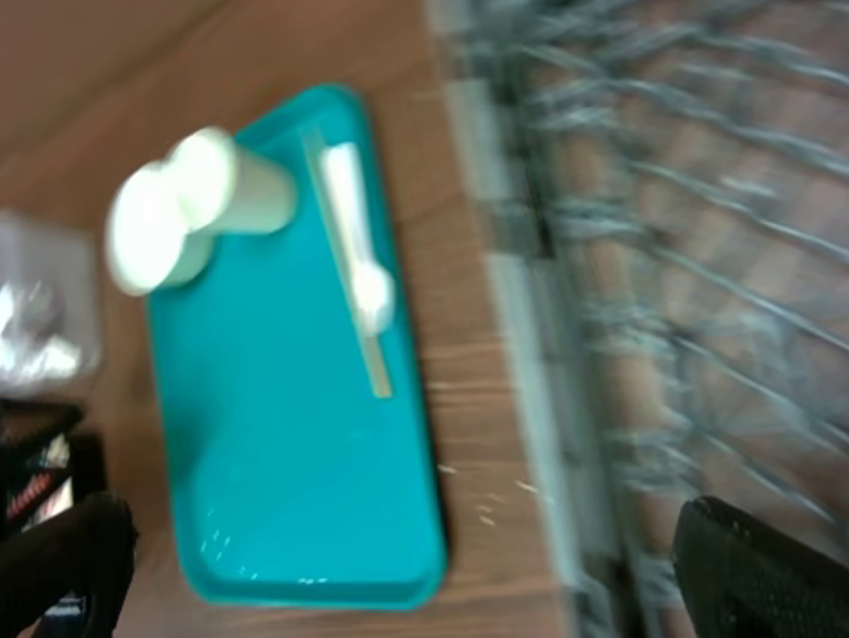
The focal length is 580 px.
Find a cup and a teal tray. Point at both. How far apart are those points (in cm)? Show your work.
Cup: at (235, 187), depth ≈ 43.1 cm
Teal tray: at (303, 486), depth ≈ 48.7 cm
Difference across the image ≈ 24.2 cm
Depth difference = 48.7 - 43.1 = 5.6 cm
Straight-line distance = √(difference across the image² + depth difference²) = √(24.2² + 5.6²) = 24.8 cm
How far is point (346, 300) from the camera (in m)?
0.467
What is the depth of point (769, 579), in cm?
7.2
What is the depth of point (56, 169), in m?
0.750
